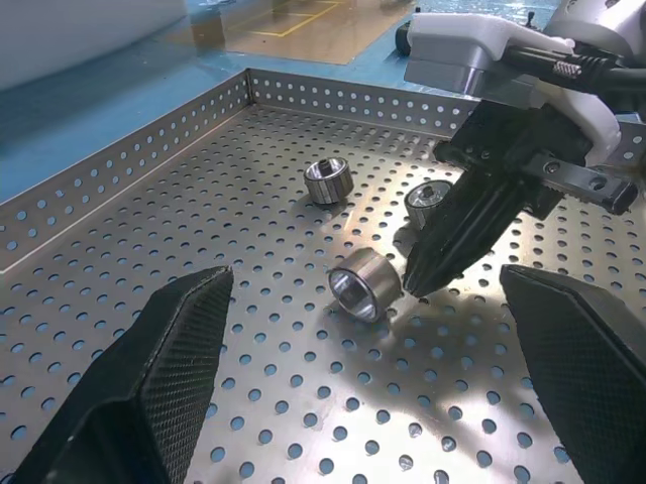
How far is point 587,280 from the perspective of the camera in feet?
0.782

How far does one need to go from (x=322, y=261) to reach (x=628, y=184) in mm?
164

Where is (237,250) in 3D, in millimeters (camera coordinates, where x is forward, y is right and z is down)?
(268, -59, 4)

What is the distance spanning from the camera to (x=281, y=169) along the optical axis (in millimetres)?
347

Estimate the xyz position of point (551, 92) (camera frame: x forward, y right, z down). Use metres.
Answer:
(0.162, 0.094, -0.064)

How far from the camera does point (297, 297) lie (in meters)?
0.235

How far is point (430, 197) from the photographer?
266 millimetres

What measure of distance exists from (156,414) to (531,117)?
0.588ft

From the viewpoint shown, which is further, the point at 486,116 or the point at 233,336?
the point at 233,336

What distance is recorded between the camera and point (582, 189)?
153mm

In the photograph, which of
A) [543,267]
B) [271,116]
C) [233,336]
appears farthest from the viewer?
[271,116]

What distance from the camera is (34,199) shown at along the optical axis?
26.7 centimetres

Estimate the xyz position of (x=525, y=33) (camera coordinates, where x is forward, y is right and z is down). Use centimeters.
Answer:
(14.1, 7.3, -7.7)

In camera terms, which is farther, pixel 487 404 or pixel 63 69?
pixel 63 69

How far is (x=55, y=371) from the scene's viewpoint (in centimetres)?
20.5

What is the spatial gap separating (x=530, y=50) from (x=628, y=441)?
130 millimetres

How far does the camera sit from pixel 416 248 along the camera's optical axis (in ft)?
0.697

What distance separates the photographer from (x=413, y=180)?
33.0 cm

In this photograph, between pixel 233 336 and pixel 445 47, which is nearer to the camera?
pixel 445 47

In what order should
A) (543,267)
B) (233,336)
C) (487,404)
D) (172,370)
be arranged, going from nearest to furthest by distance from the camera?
(172,370) < (487,404) < (233,336) < (543,267)

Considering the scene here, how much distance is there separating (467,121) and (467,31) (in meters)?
0.060

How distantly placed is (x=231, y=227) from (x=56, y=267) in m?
0.119

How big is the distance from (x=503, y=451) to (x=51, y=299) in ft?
0.864
